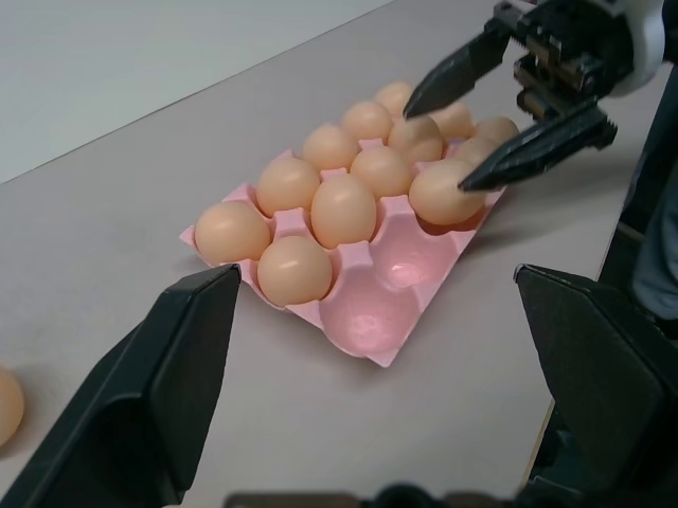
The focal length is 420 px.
Length of the straight line joining pixel [425, 359] and pixel [578, 60]?
[1] 4.6 cm
[2] 17.0 cm
[3] 8.8 cm
2

distance pixel [349, 192] and pixel [578, 15]
[1] 20.9 cm
[2] 14.9 cm
2

Need the farther of pixel [246, 204] and pixel [578, 60] from the camera.
[1] pixel [578, 60]
[2] pixel [246, 204]
2

Less than 10 cm between the lens and pixel [425, 359]?
[1] Yes
[2] No
2

I want the one farther from the camera, pixel [194, 403] or pixel [497, 262].
[1] pixel [194, 403]
[2] pixel [497, 262]
2

What's the camera's distance to pixel [349, 192]?
[1] 11.3 cm
[2] 16.2 cm
[3] 23.3 cm
3

is pixel [578, 15] closer than 40 cm to the camera
[1] Yes
[2] No
1

